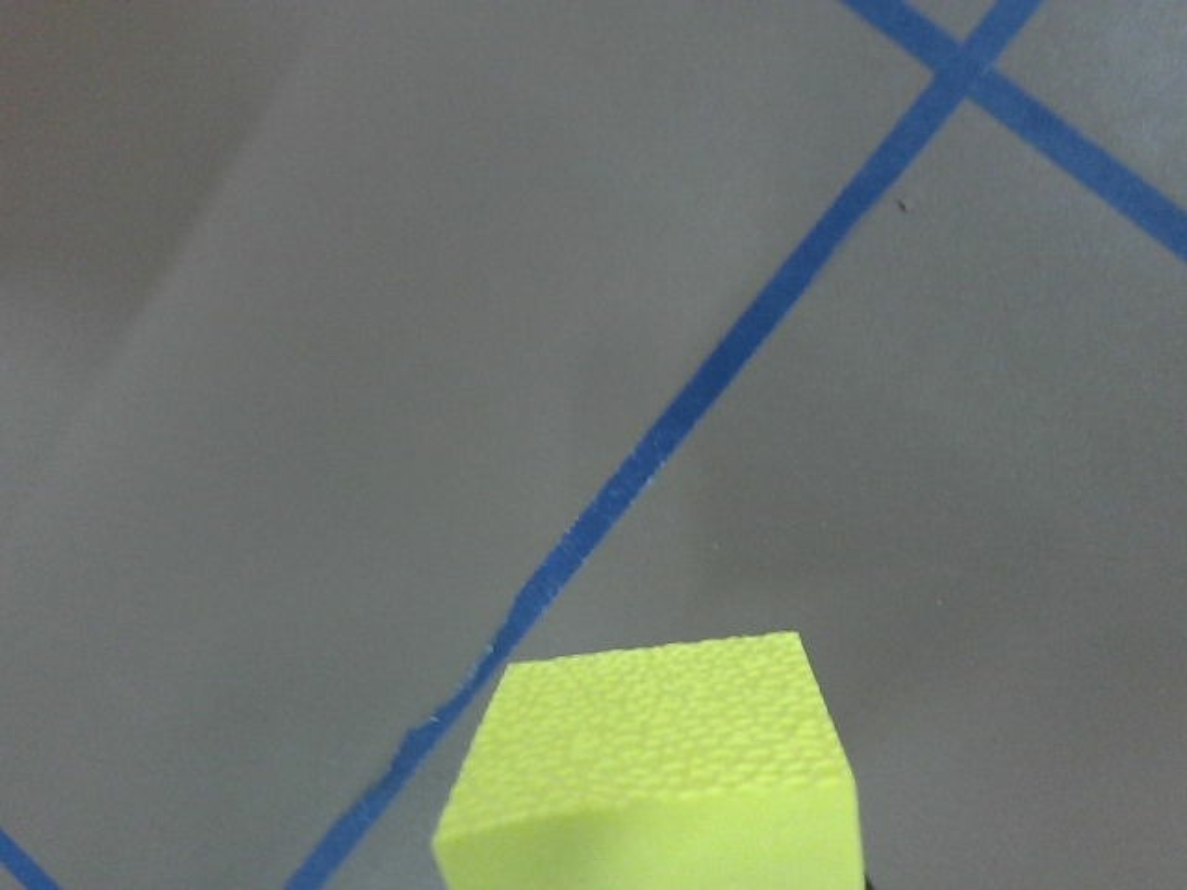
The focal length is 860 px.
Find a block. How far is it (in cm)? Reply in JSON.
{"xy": [633, 796], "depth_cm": 12.9}
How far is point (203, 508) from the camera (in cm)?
28.8
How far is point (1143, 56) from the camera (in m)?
0.23
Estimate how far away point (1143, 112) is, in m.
0.23
